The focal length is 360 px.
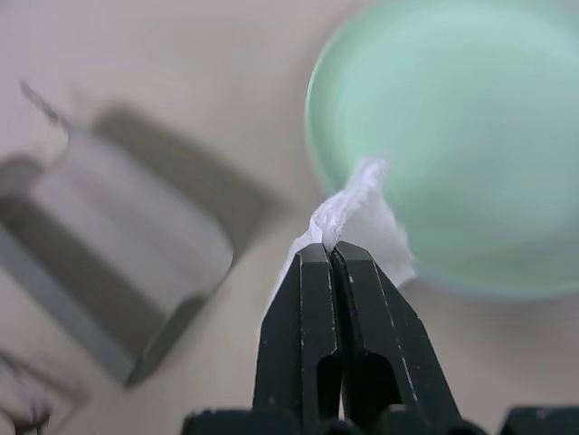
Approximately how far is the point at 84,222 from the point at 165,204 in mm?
50

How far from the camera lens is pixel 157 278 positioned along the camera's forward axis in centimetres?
19.5

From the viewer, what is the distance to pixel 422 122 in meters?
0.208

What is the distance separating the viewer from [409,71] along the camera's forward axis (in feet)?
0.715

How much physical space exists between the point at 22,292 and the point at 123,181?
0.082m

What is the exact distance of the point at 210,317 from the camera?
0.603 ft

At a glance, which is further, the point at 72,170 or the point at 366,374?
the point at 72,170

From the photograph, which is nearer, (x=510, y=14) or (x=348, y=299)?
(x=348, y=299)

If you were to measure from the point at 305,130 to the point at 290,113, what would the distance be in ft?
0.050

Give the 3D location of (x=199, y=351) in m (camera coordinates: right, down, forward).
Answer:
(-0.043, 0.067, 0.178)

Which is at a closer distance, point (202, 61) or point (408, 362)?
point (408, 362)

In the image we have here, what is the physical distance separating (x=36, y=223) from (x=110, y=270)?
62mm

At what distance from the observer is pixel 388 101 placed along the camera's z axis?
0.214 meters

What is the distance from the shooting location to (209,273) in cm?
19.3

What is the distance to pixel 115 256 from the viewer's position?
0.666 ft

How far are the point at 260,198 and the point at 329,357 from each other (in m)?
0.151

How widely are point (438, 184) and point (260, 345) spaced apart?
0.162 metres

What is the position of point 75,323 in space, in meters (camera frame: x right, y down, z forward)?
(-0.108, 0.054, 0.182)

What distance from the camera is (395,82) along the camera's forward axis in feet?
0.710

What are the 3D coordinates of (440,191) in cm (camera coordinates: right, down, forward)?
(8.4, -1.4, 19.2)

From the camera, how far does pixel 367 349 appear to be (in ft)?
0.201
